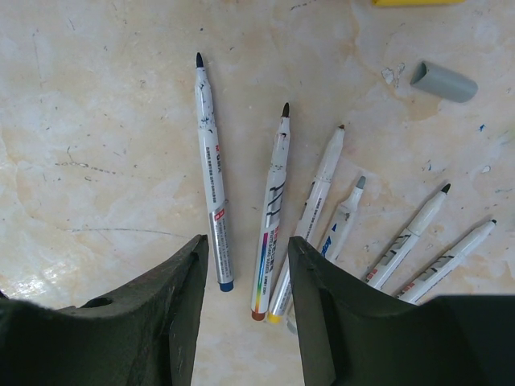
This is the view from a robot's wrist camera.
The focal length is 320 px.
width across the white pen at (208, 133): 1 cm
the blue cap depth value: 19 cm
the white pen at (208, 133) overall length: 13 cm
